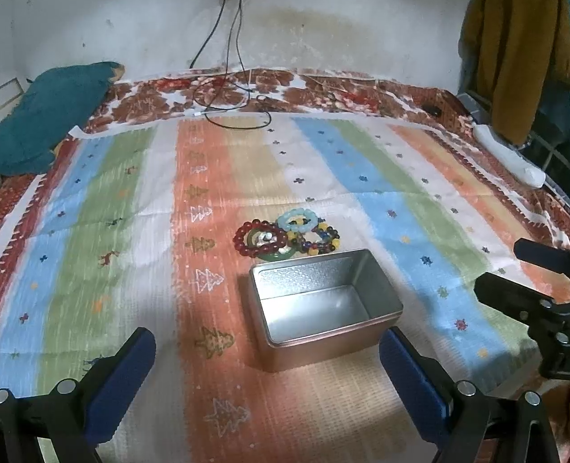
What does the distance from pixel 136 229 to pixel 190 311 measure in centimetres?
17.4

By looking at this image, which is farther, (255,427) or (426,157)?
(426,157)

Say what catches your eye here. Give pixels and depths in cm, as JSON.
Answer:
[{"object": "bed cloth", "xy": [84, 236], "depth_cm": 35.2}, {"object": "empty tin", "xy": [323, 306], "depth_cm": 31.8}]

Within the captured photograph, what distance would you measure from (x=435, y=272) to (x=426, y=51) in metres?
1.216

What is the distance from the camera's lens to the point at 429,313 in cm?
32.1

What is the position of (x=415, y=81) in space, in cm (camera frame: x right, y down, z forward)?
(65.5, -75.3, 111.4)

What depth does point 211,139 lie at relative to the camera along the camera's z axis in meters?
0.606

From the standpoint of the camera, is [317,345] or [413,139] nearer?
[317,345]

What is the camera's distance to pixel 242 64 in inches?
36.97

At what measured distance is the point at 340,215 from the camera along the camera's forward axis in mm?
455

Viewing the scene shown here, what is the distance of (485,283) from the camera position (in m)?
0.122

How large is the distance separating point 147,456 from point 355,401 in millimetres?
209

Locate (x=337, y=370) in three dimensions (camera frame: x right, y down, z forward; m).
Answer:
(0.057, 0.145, 0.260)

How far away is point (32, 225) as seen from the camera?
35.4 cm

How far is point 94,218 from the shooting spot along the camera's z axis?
0.384 metres

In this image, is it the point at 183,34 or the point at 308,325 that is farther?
the point at 183,34

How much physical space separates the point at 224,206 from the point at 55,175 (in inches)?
17.39

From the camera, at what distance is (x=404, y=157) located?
67.7cm
